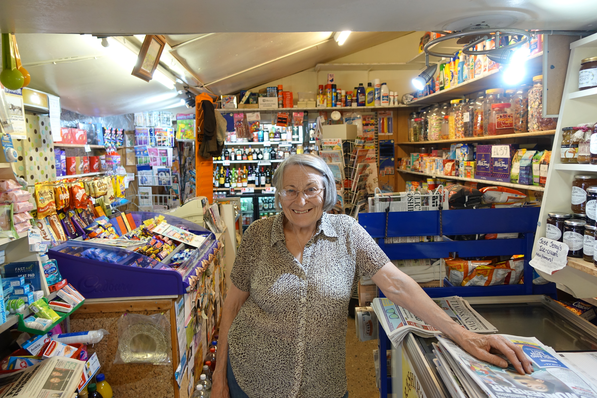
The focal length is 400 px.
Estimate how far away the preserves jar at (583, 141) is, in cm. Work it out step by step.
Endpoints: (584, 123), (580, 163)
Actual size ≈ 12.8 cm
Apparent size = √((584 - 580)² + (163 - 123)²) = 40 px
Depth = focal length · actual size / apparent size = 400 · 12.8 / 40 = 128.0 cm
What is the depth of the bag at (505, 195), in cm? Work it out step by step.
Endpoints: (482, 196), (526, 195)
Actual size ≈ 24.2 cm
Apparent size = √((526 - 482)² + (196 - 195)²) = 44 px
Depth = focal length · actual size / apparent size = 400 · 24.2 / 44 = 220.0 cm
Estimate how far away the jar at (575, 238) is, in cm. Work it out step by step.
Endpoints: (575, 219), (571, 256)
Actual size ≈ 12.0 cm
Apparent size = √((575 - 571)² + (256 - 219)²) = 37 px
Depth = focal length · actual size / apparent size = 400 · 12.0 / 37 = 129.7 cm
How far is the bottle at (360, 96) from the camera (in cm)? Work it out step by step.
Endpoints: (361, 83), (361, 106)
Actual size ≈ 23.2 cm
Apparent size = 106 - 83 = 23 px
Depth = focal length · actual size / apparent size = 400 · 23.2 / 23 = 403.5 cm
